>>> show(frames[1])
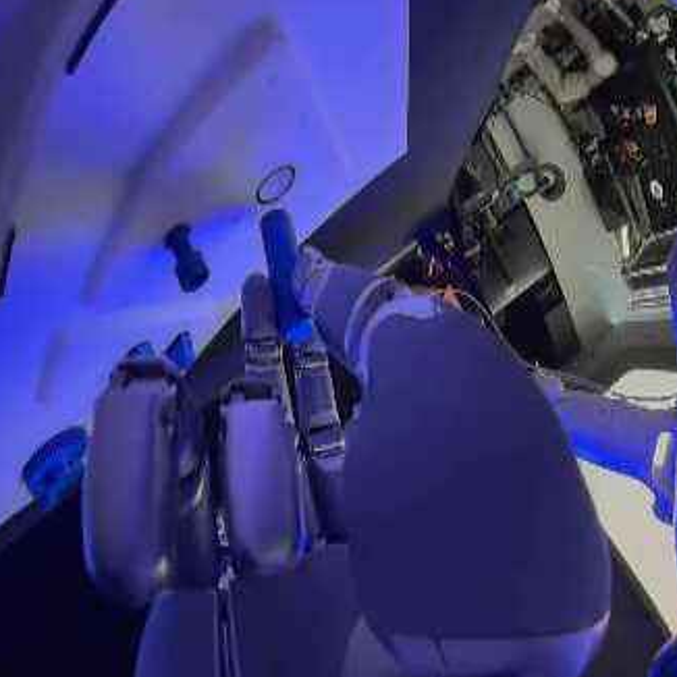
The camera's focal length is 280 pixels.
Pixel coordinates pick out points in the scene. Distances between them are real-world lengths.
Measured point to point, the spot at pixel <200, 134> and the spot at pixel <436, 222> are 56.3 cm apart.
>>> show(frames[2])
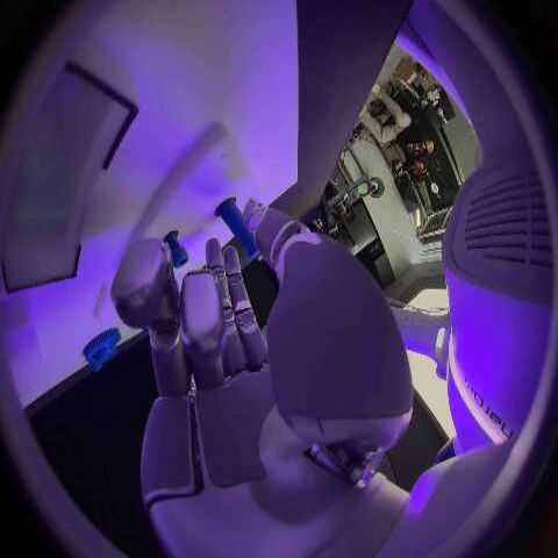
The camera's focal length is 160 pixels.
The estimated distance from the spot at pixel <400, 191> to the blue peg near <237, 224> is 321.8 cm.
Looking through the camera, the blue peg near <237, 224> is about 12.2 cm away.
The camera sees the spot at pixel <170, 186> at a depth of 7.0 cm.
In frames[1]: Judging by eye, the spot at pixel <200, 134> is 7.9 cm from the camera.
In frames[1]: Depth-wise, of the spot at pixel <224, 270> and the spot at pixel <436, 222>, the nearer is the spot at pixel <224, 270>.
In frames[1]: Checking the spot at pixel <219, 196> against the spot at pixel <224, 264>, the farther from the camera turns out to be the spot at pixel <224, 264>.
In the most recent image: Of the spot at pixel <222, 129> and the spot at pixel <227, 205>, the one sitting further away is the spot at pixel <227, 205>.
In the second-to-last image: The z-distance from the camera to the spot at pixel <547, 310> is 248.7 cm.
